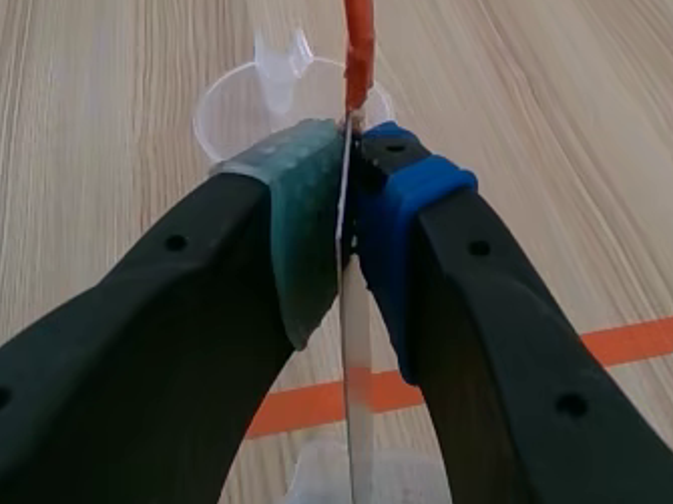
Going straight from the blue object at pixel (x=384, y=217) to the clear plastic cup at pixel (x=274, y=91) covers 0.312 m.
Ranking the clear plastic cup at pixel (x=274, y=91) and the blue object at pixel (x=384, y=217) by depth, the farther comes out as the clear plastic cup.
